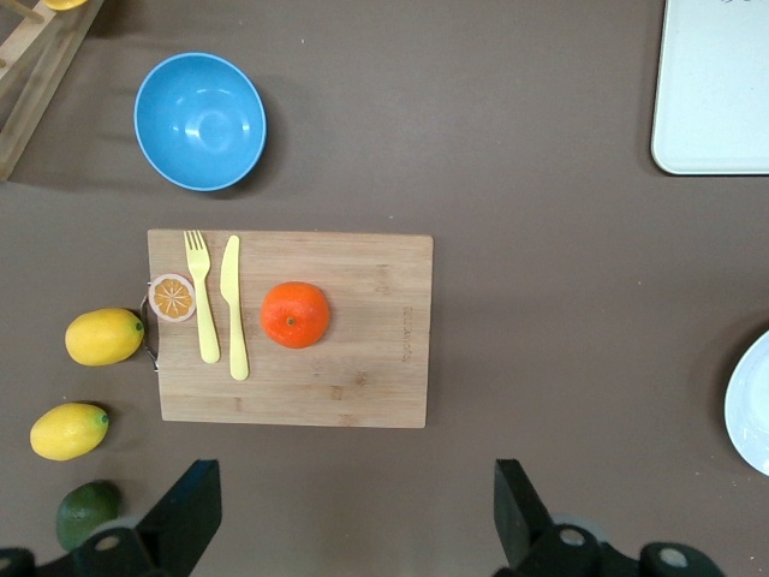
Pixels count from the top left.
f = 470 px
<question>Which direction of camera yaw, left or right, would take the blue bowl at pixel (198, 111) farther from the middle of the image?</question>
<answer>Right.</answer>
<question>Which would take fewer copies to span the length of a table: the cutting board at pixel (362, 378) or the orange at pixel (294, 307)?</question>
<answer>The cutting board.</answer>
